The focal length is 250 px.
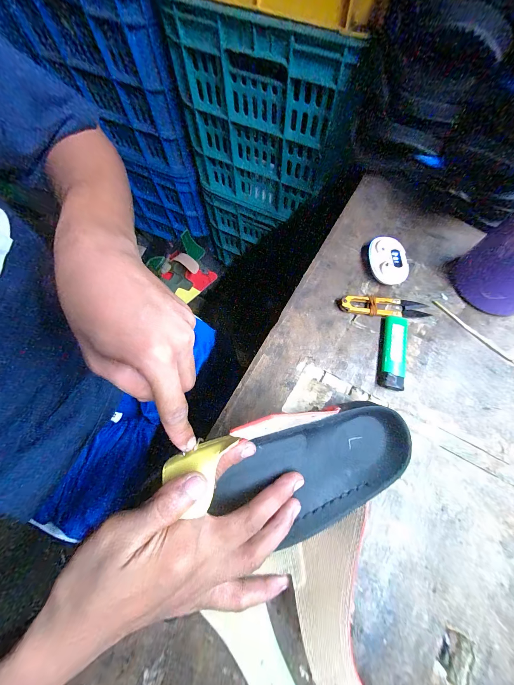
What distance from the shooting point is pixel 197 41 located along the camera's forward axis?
14.74 inches

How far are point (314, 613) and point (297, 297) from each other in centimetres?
27.1

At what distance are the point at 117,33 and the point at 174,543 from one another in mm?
713

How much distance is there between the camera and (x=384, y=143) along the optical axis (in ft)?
1.224

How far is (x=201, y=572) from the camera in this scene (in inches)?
6.71

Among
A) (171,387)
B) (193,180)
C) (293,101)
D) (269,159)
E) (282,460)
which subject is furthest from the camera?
(193,180)

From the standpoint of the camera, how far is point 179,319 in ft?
0.598

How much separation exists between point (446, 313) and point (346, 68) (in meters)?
0.334

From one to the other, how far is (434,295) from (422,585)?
0.925 ft

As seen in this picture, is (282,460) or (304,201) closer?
(282,460)

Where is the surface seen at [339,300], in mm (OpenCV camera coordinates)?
(95, -49, 296)

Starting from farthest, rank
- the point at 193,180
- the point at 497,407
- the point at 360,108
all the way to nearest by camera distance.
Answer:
1. the point at 193,180
2. the point at 360,108
3. the point at 497,407

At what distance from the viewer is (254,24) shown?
0.327 meters

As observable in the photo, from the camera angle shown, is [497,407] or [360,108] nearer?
[497,407]

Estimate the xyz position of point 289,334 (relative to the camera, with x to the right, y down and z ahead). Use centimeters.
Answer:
(3.7, -0.9, 28.5)

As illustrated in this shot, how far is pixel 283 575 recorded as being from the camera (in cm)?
19.4

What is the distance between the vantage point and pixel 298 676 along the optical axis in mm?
193

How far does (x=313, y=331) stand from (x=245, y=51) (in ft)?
1.352

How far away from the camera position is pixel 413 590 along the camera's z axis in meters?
0.212

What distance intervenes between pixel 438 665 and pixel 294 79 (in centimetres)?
65.4

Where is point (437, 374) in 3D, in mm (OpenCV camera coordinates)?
(193, 34, 272)

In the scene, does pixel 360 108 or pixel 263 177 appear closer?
pixel 360 108

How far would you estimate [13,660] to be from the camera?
0.143 metres
